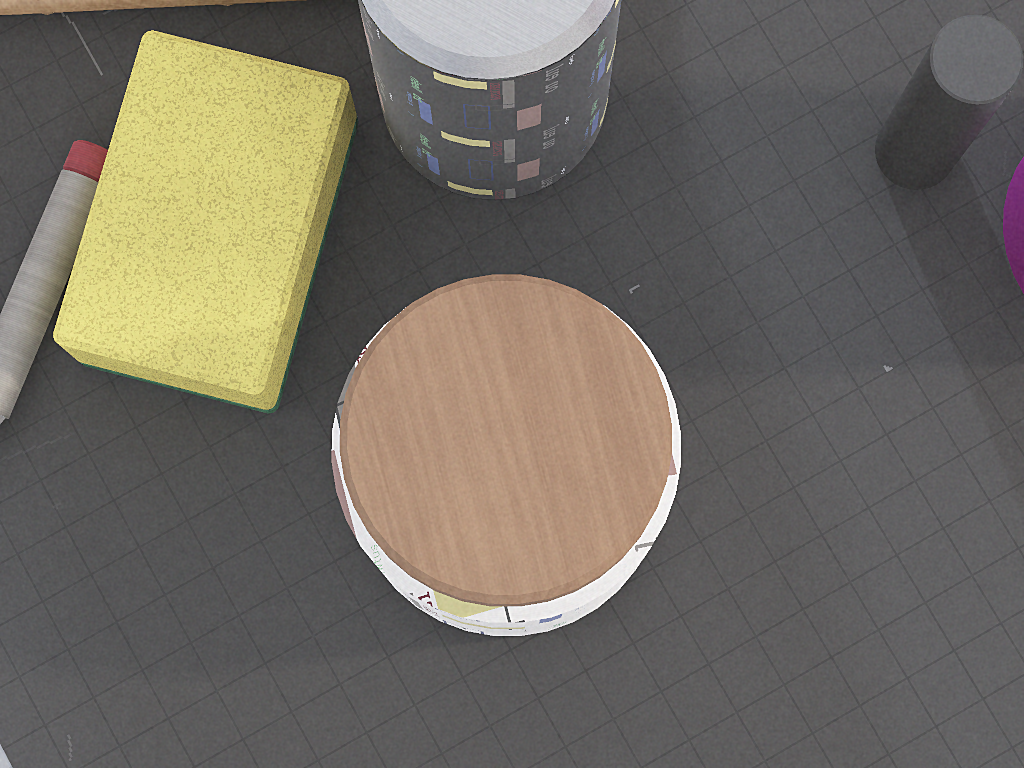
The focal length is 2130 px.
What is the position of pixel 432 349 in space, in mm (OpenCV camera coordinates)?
(-19, -8, 514)

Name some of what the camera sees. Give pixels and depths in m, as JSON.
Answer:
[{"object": "sponge", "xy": [209, 222], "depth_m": 0.578}]

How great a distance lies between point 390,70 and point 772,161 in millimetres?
139

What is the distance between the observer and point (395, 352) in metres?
0.51

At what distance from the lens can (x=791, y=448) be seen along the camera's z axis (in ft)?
1.98

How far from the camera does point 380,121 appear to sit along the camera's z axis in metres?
0.62

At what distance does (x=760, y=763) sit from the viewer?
1.936ft

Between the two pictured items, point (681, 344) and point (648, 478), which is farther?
point (681, 344)

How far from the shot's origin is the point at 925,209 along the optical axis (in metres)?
0.62

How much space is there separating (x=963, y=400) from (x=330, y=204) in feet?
0.62

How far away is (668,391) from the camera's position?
532 mm

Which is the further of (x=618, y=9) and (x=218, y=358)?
(x=218, y=358)

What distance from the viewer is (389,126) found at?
23.76 inches

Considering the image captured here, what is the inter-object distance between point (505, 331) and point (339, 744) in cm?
14.4

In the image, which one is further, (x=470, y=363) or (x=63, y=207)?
(x=63, y=207)

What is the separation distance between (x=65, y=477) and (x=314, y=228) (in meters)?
0.10

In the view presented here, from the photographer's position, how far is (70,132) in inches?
24.44

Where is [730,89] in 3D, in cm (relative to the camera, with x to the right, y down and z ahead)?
(6.4, -8.6, 62.2)
